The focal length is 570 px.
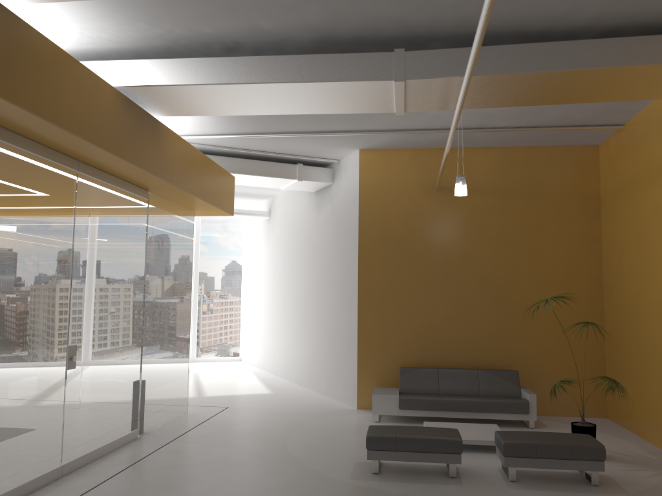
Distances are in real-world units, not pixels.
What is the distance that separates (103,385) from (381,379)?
4.70 m

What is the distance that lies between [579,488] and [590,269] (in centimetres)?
465

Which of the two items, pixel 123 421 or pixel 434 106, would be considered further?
pixel 123 421

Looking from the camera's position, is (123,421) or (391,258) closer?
(123,421)

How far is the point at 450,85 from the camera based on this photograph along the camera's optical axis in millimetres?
5834

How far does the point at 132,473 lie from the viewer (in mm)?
5980

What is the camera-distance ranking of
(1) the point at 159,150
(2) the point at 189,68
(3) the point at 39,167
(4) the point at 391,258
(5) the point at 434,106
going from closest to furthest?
(3) the point at 39,167
(2) the point at 189,68
(5) the point at 434,106
(1) the point at 159,150
(4) the point at 391,258

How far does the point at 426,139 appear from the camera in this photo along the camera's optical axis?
9477 mm

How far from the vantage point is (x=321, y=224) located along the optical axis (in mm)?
11630

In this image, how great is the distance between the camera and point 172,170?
24.2 ft

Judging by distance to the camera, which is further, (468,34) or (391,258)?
(391,258)

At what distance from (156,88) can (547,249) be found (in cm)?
672

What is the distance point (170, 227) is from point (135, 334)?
5.96 feet

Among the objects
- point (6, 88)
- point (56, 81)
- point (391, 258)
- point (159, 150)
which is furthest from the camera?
point (391, 258)

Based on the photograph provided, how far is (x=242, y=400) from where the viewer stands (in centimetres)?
1046

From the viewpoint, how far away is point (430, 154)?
393 inches

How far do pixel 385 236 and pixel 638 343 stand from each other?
416 cm

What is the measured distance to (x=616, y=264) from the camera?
8837 mm

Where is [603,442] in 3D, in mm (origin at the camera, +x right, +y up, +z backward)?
(3627, -2586, -7631)

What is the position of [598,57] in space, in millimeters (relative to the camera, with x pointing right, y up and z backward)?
(2549, 1817, -5454)

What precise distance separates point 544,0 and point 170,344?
21.6ft

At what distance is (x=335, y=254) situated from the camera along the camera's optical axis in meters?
10.9

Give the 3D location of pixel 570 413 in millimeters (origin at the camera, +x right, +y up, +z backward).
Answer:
(3883, -2678, -9294)
